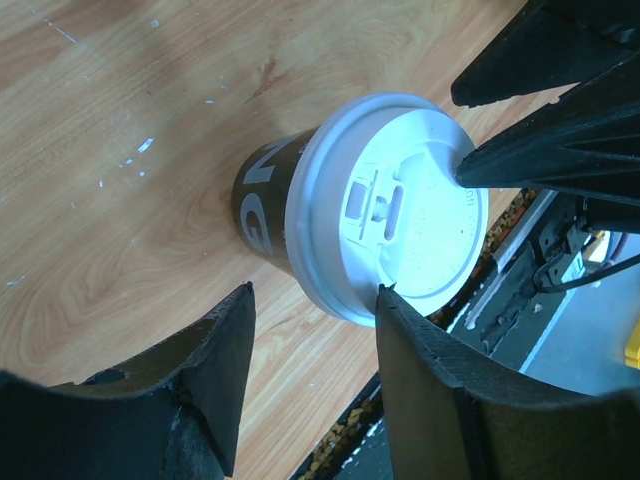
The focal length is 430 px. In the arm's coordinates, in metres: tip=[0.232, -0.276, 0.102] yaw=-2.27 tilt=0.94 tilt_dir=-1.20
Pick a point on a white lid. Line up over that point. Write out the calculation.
White lid: at (386, 224)
Where the gripper would land: (314, 294)
Gap right in the image: about 0.023 m
Gap up in the image: about 0.024 m
Image right, in the arm's axes = (cos(yaw), sin(yaw)) = (cos(-2.27), sin(-2.27)) = (-0.644, -0.765)
Image up, in the arm's axes = (-sin(yaw), cos(yaw)) = (0.765, -0.644)
Move = gap right * image right + gap up * image up = 0.023 * (-0.644, -0.765) + 0.024 * (0.765, -0.644) = (0.004, -0.033) m
Goal = tip + move = (0.232, -0.276) + (0.004, -0.033) = (0.236, -0.309) m
Length of the move = sqrt(0.004^2 + (-0.033)^2) = 0.033 m
Lined up before the move (within 0.02 m)? 0.033 >= 0.02, so no
